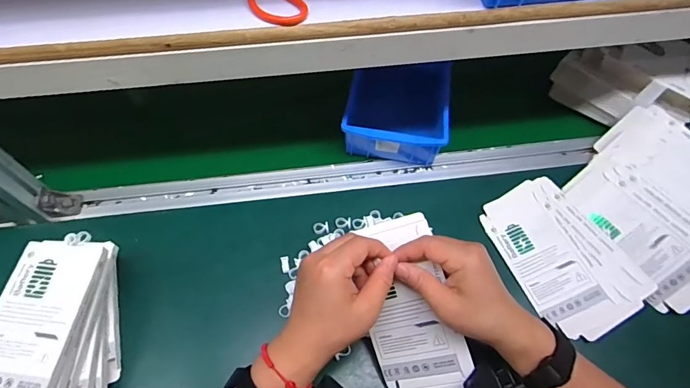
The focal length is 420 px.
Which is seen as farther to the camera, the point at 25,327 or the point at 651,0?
the point at 651,0

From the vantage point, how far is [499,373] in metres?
0.385

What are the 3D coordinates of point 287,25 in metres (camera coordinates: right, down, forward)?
(-0.052, -0.151, 0.368)

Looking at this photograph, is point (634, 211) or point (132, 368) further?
point (634, 211)

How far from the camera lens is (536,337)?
36.7cm

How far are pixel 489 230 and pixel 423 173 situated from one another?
0.112m

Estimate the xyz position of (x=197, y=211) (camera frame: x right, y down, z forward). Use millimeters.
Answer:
(-187, 22, 524)

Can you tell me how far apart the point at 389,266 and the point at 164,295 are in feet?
0.871

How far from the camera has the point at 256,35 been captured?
367mm

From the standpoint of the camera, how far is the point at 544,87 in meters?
0.622

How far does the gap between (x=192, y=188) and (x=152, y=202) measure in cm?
5.2

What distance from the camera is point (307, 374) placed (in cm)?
34.6

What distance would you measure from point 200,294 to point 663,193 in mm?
550

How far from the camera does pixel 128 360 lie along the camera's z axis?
0.436m

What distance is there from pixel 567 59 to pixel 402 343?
1.501ft

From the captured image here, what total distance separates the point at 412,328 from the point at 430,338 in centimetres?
1.8

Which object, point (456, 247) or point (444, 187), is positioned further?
point (444, 187)

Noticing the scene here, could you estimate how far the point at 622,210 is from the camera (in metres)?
0.513

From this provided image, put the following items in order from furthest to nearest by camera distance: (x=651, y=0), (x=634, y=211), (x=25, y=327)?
(x=634, y=211), (x=651, y=0), (x=25, y=327)

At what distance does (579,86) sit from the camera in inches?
23.39

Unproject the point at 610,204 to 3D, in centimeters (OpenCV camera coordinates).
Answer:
(32.2, 1.3, 52.0)

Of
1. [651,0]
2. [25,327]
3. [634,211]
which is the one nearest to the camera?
[25,327]

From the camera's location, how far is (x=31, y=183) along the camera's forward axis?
1.565 feet
